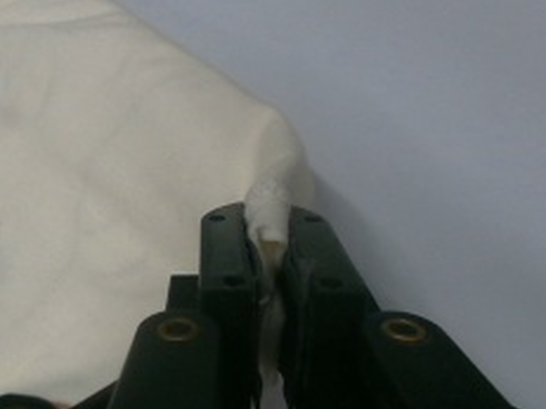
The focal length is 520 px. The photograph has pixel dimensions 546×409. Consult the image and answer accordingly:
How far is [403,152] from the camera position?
16.1cm

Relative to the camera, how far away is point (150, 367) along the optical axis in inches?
2.44

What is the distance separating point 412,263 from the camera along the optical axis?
0.144 meters

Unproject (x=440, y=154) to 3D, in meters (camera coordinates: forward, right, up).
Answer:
(0.161, 0.049, 0.015)

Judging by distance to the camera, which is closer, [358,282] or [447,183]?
[358,282]

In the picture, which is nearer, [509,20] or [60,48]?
[60,48]

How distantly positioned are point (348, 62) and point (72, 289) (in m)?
0.117

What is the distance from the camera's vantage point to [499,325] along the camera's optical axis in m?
0.138

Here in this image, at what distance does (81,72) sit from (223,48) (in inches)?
1.95

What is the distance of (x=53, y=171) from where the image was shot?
0.144 meters

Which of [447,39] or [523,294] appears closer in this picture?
[523,294]

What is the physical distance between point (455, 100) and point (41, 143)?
5.16 inches

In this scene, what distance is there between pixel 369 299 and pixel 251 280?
1.8 cm

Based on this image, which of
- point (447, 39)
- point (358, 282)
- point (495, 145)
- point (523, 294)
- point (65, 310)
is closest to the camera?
point (358, 282)

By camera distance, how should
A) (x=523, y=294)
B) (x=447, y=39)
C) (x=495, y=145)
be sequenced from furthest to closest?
(x=447, y=39) > (x=495, y=145) > (x=523, y=294)

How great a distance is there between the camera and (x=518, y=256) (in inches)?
5.82

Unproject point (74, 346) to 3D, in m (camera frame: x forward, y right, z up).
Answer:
(0.105, -0.043, -0.030)

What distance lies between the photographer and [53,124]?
6.12 inches

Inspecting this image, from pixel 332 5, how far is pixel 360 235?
3.66 inches

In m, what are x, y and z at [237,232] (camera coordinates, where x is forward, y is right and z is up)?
(0.090, -0.006, -0.005)

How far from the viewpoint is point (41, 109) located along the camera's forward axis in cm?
15.8

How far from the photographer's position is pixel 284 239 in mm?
93

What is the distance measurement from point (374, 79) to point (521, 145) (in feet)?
0.160
